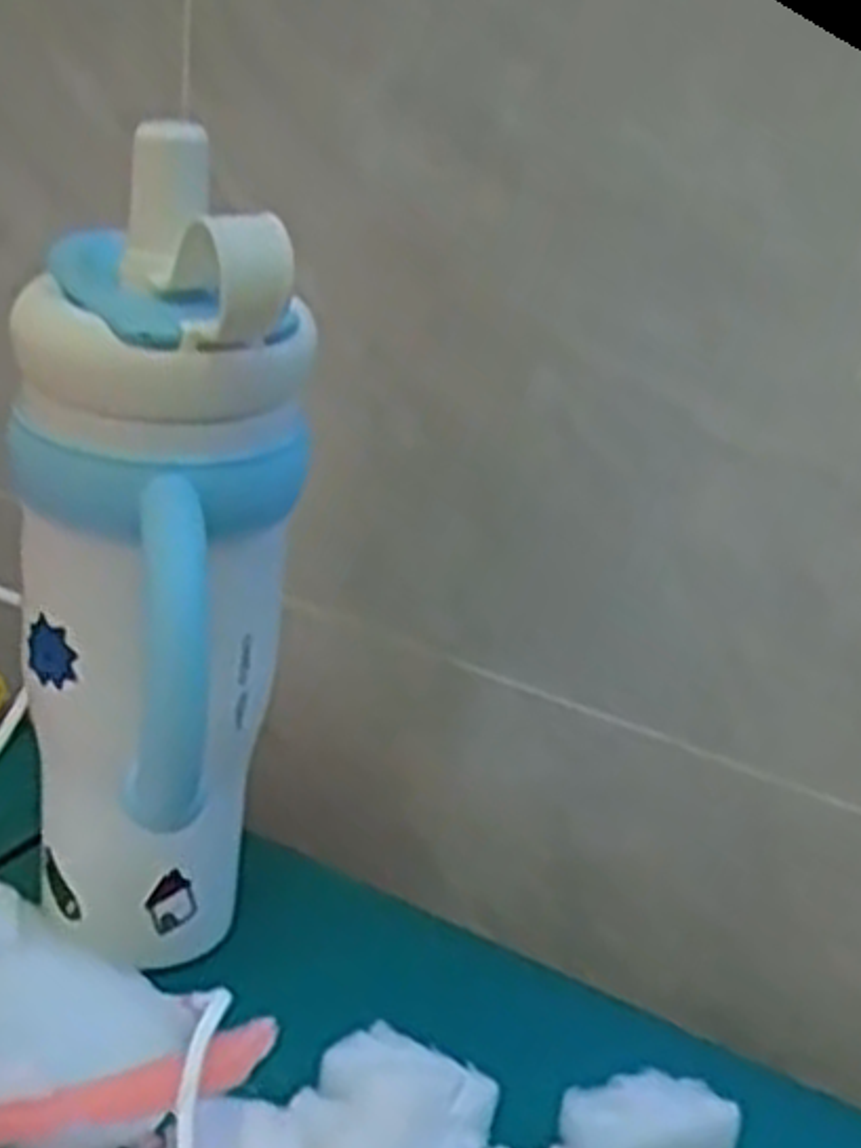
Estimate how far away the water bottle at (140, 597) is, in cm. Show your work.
Edges: (177, 117), (140, 970)
Real size ≈ 29.1 cm
Size in pixels = √((177 - 140)² + (970 - 117)²) = 854 px
Focal length ≈ 1620 px
Distance = focal length · real size / size in pixels = 1620 · 29.1 / 854 = 55.2 cm
